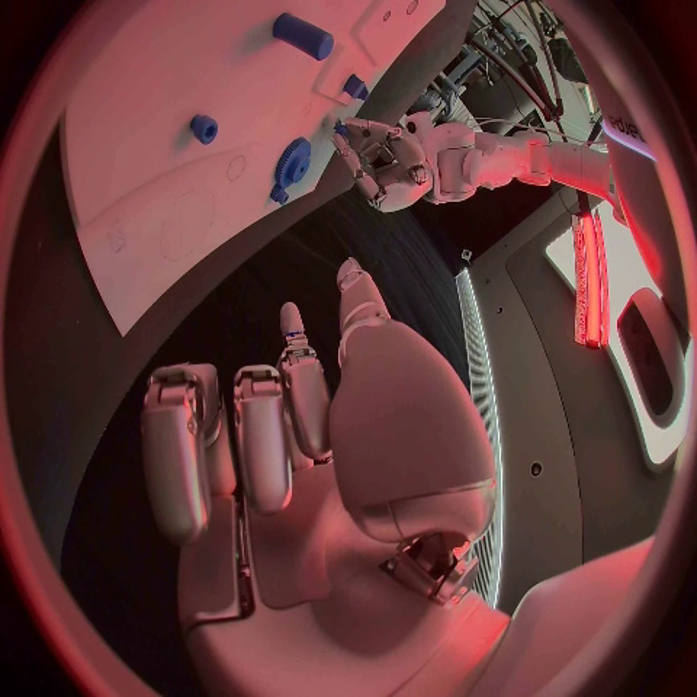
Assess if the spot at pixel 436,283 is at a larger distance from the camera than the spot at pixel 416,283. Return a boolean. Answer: True
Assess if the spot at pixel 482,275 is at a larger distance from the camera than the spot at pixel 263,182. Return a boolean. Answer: True
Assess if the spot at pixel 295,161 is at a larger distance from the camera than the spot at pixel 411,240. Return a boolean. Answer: False
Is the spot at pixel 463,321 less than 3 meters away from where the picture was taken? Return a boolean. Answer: True
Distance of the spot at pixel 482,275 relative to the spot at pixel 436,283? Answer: Approx. 1.1 meters
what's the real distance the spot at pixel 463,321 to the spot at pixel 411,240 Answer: Approx. 1.2 meters
